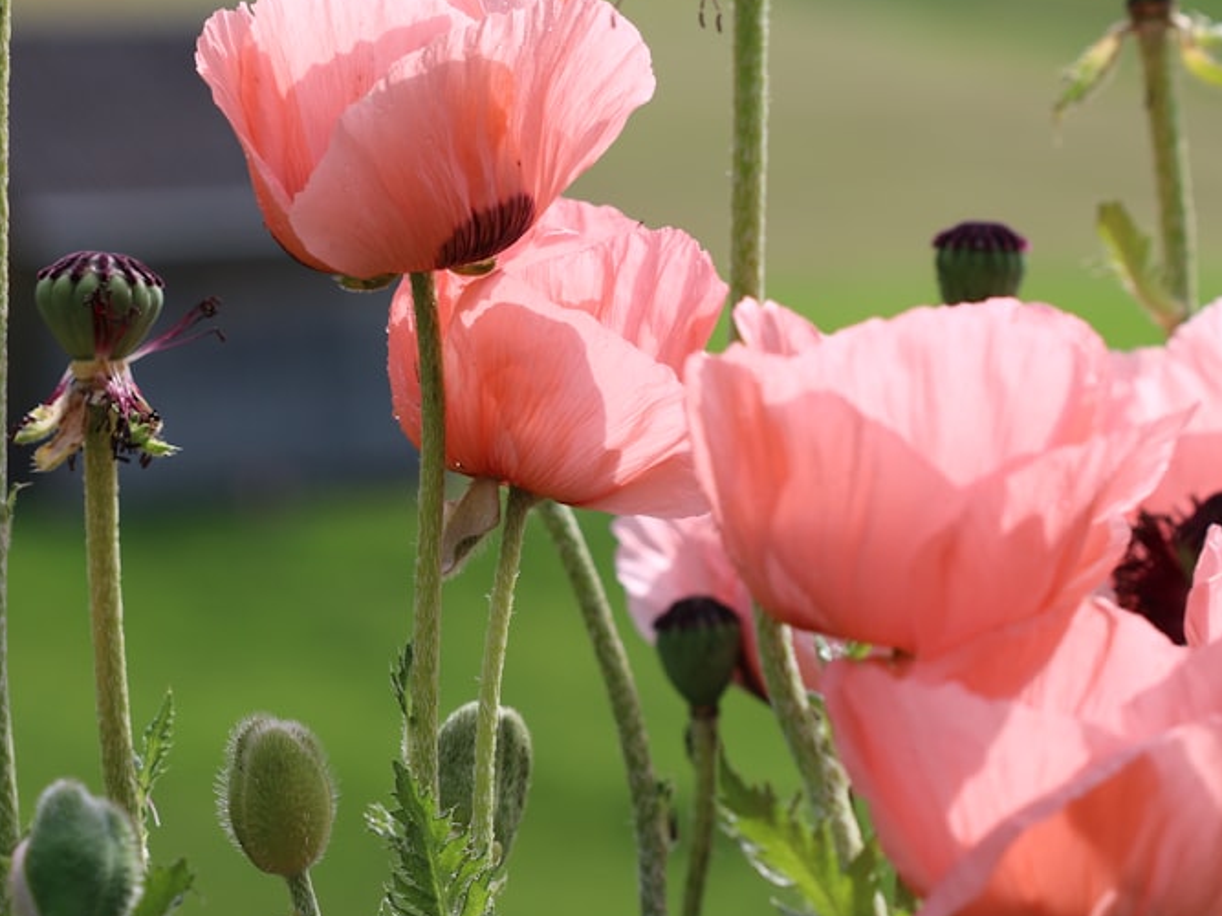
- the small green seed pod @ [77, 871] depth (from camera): 670 millimeters
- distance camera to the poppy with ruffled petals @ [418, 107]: 760 millimeters
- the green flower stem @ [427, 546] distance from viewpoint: 757 millimeters
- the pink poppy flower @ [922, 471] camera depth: 669 millimeters
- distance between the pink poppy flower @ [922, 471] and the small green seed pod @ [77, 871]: 161 millimeters
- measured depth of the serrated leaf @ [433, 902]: 750 millimeters
